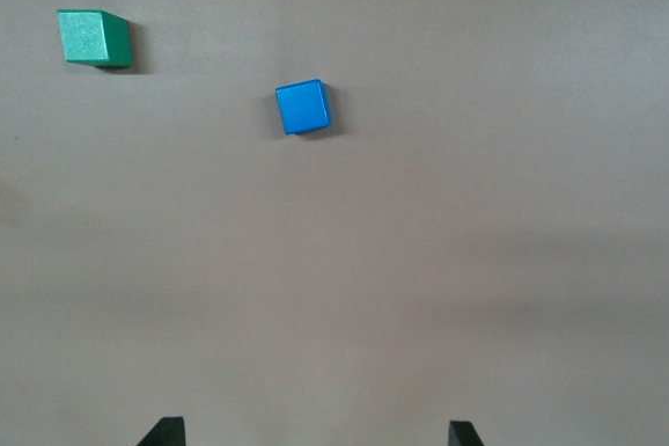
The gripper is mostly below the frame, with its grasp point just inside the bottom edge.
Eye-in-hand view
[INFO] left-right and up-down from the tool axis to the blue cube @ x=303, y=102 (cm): left by 3.7 and up by 19.8
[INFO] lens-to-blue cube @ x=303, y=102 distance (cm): 47.8
